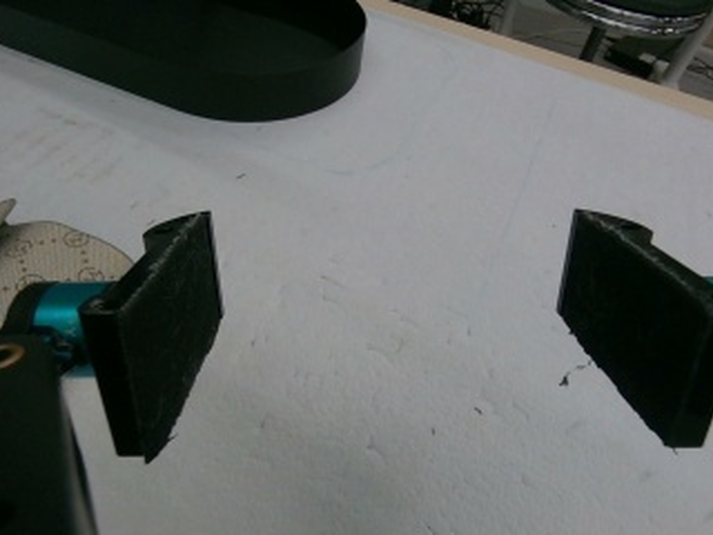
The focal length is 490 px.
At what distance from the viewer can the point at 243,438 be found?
0.16 meters

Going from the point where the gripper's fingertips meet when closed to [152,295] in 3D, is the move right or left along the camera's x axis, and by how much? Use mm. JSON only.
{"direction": "left", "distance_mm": 41}

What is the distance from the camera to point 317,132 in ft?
0.91

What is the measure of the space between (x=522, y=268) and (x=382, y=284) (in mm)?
67

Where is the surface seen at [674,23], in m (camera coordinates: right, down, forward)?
(0.549, -0.423, 0.837)

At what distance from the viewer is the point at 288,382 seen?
0.17 metres

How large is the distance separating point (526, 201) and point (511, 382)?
0.11 metres

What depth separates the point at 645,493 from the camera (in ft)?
0.53

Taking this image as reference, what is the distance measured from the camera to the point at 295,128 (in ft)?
0.91

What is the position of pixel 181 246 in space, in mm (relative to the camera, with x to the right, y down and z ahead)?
(-33, -4, 91)

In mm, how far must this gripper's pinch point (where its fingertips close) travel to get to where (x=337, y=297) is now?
91

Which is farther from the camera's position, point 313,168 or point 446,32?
point 446,32

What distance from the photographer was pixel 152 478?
150 millimetres

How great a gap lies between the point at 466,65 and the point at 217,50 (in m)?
0.17

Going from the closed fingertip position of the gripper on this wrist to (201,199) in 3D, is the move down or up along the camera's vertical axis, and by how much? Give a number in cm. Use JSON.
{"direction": "up", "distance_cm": 3.9}

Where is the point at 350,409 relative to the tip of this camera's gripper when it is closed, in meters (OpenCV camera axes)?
(-0.010, 0.044, 0.059)

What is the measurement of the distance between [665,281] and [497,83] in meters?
0.29

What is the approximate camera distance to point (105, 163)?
24.1 cm

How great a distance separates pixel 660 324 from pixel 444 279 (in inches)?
5.35

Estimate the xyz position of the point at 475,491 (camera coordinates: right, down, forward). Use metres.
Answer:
(0.039, 0.073, 0.157)

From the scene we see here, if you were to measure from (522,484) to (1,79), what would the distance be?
34.1 cm

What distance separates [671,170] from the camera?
28.8cm

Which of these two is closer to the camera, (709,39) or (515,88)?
(515,88)

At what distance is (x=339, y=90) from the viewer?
0.967 ft

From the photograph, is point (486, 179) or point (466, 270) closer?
point (466, 270)

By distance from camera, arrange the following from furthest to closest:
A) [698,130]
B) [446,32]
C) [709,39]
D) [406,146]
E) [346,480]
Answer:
[709,39]
[446,32]
[698,130]
[406,146]
[346,480]

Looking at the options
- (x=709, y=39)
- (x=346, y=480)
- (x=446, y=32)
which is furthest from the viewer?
(x=709, y=39)
